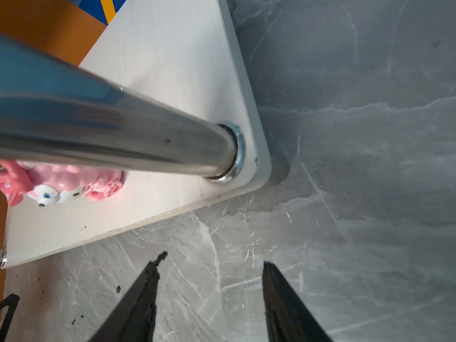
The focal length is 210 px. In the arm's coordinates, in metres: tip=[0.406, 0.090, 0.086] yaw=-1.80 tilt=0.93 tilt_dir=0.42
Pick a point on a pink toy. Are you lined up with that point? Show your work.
Pink toy: pixel (51, 183)
Spot straight below the gripper: (273, 248)
Error right in the picture ≈ -0.084 m
Error up in the picture ≈ 0.040 m
Picture right, in the arm's axes = (cos(yaw), sin(yaw)) = (cos(-1.80), sin(-1.80)) = (-0.227, -0.974)
Picture up, in the arm's axes = (-sin(yaw), cos(yaw)) = (0.974, -0.227)
Move = error right × picture right + error up × picture up = -0.084 × (-0.227, -0.974) + 0.040 × (0.974, -0.227) = (0.058, 0.073) m
Target = tip + move = (0.406, 0.090) + (0.058, 0.073) = (0.464, 0.163) m
Distance to move = √(0.058² + 0.073²) = 0.093 m
Lined up (within 0.02 m)? 0.093 ≥ 0.02, so no
